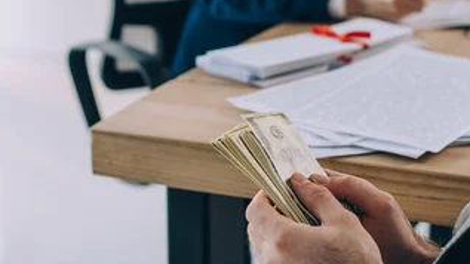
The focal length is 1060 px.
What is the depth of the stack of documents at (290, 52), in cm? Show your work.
Opposite edges: (209, 73), (410, 28)
True size ≈ 28.6 cm
Apparent size = sqrt((410 - 209)^2 + (73 - 28)^2) = 206 px
Distance from the camera = focal length * true size / apparent size = 1060 * 28.6 / 206 = 147.2 cm
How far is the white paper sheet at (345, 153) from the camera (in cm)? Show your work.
Opposite edges: (313, 153), (371, 150)
True size ≈ 6.3 cm
Apparent size = sqrt((371 - 313)^2 + (153 - 150)^2) = 58 px
Distance from the camera = focal length * true size / apparent size = 1060 * 6.3 / 58 = 115.1 cm
